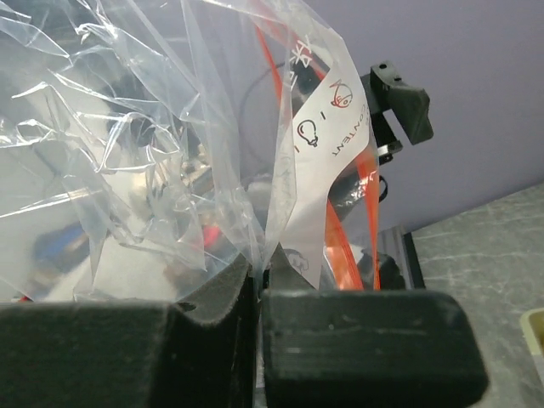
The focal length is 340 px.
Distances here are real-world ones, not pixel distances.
The segment joining the spot at (311,307) and the spot at (511,171) has a length of 35.3 inches.
The segment joining the spot at (493,357) and the spot at (235,265) has a length of 21.9 inches.
The segment joining the spot at (502,124) and the spot at (378,14) has a length of 13.9 inches.
In this image, the depth of the spot at (378,14) is roughly 26.2 inches.
